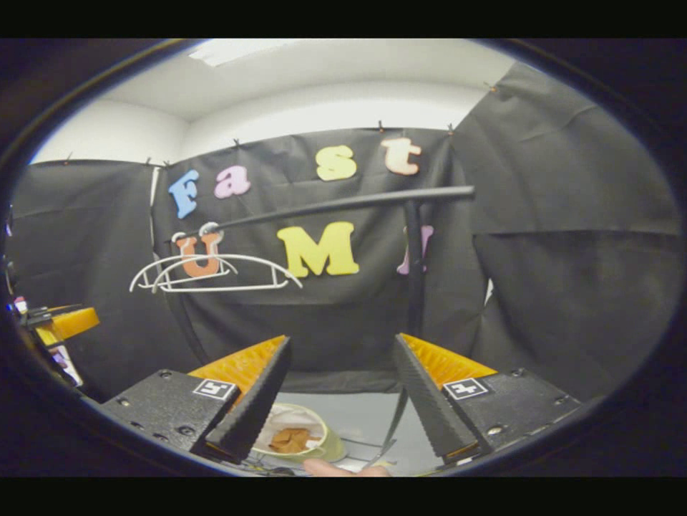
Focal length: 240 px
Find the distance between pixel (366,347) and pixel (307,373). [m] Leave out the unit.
0.333
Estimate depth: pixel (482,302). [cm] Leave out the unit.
91.7
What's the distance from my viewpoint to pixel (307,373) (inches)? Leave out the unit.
38.6
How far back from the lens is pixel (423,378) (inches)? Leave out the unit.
3.5
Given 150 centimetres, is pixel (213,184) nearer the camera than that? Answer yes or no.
yes
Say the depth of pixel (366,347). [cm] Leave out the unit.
102.3
